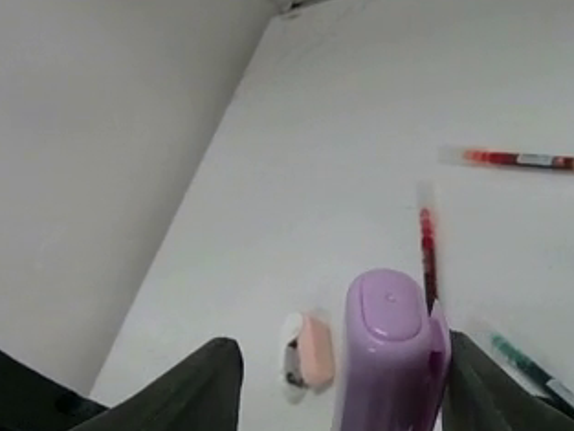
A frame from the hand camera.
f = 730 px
foreground pick, point (422, 116) vs point (50, 285) - point (422, 116)
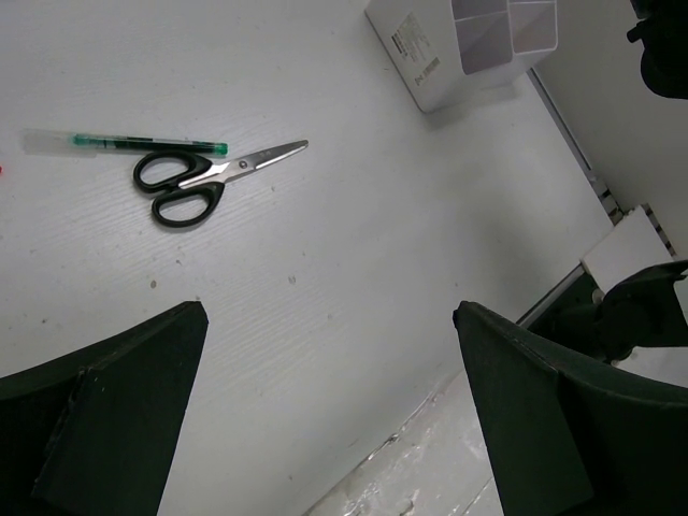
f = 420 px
foreground pick, point (319, 162) vs point (575, 180) - point (319, 162)
